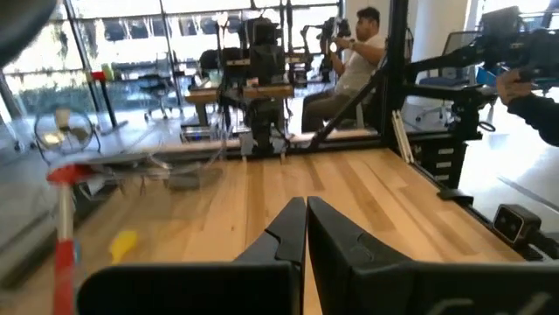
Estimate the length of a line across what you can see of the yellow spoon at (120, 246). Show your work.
Actual span: about 5.2 cm
Opposite edges: (112, 255), (135, 232)
Span in the image = sqrt((135 - 112)^2 + (255 - 232)^2) = 33 px
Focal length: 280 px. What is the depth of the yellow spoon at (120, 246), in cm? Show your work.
Distance from the camera = focal length * actual span / span in the image = 280 * 5.2 / 33 = 44.1 cm
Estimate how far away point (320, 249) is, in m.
0.082
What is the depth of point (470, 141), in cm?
81.8
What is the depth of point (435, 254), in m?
0.413
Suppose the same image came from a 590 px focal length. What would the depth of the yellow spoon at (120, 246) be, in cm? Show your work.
Distance from the camera = focal length * actual span / span in the image = 590 * 5.2 / 33 = 93.0 cm
